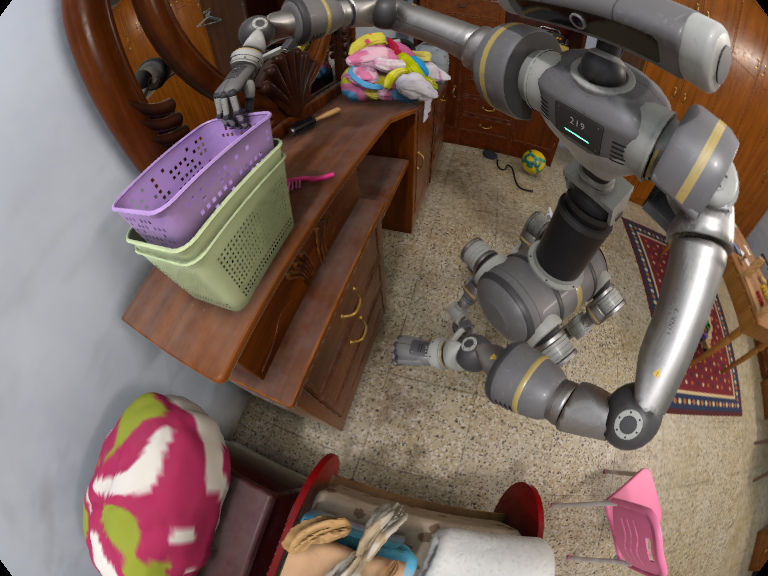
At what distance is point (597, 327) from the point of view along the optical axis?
1225mm

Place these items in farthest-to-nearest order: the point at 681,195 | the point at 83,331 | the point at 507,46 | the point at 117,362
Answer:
the point at 117,362 → the point at 83,331 → the point at 507,46 → the point at 681,195

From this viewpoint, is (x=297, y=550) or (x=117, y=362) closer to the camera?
(x=297, y=550)

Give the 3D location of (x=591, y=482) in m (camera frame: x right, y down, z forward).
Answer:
(0.914, 0.857, 0.800)

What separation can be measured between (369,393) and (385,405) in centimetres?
8.5

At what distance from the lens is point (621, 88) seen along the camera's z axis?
214mm

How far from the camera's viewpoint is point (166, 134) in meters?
0.43

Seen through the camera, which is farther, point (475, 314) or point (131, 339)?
point (475, 314)

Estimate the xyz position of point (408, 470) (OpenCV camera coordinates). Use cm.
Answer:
(9.5, 70.8, 94.1)

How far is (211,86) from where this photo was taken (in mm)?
495

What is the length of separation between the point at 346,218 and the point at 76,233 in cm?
70.9

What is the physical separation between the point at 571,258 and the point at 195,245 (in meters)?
0.79

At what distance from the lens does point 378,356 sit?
122.4cm

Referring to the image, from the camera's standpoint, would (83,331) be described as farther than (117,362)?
No

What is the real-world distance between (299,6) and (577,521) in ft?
6.08

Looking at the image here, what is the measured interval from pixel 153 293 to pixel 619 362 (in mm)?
1912

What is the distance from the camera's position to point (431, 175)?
1.89 metres

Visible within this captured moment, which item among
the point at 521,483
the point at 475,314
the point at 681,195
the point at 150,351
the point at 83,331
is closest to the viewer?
the point at 681,195

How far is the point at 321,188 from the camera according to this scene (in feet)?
2.17

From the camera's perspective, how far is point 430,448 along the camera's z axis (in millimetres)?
987

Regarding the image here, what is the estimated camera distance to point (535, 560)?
1.044ft

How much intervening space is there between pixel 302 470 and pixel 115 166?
117.7 centimetres

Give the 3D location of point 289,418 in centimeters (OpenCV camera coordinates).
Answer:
(-40.1, 55.3, 107.1)
